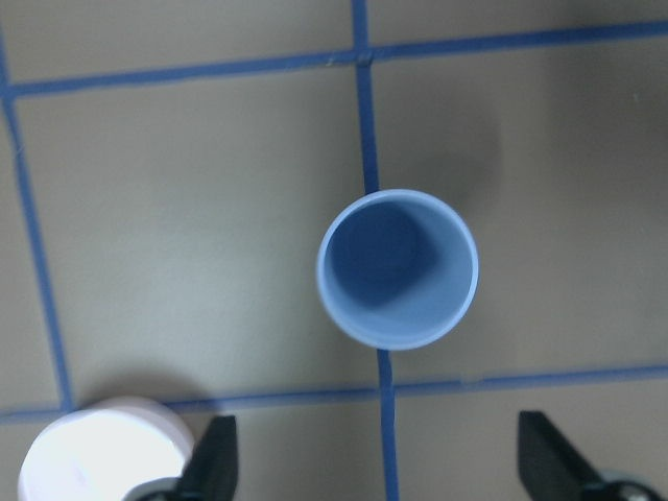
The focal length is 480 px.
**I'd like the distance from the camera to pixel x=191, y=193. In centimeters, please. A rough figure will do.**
approximately 37 cm

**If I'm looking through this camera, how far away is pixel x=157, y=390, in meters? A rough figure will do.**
approximately 0.40 m

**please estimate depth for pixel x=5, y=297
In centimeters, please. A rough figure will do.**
approximately 38 cm

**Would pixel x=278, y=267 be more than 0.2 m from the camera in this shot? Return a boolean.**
true

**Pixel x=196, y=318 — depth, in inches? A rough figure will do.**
approximately 15 in

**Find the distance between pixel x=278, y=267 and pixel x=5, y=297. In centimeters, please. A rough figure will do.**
approximately 22 cm

